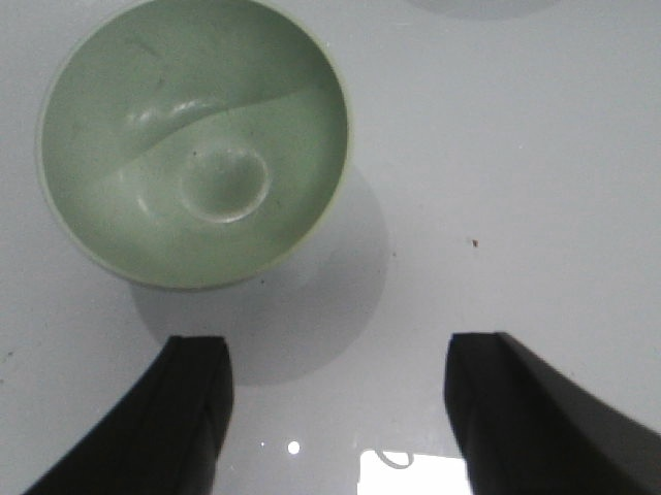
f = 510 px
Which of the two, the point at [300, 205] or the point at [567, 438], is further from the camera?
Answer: The point at [300, 205]
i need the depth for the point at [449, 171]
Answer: 286 millimetres
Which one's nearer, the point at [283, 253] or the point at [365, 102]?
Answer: The point at [283, 253]
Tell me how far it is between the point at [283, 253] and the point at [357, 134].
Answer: 96 millimetres
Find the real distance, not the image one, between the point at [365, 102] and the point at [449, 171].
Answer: 63 millimetres
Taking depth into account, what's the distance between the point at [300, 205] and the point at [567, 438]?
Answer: 198 millimetres
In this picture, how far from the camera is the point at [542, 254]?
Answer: 277 millimetres
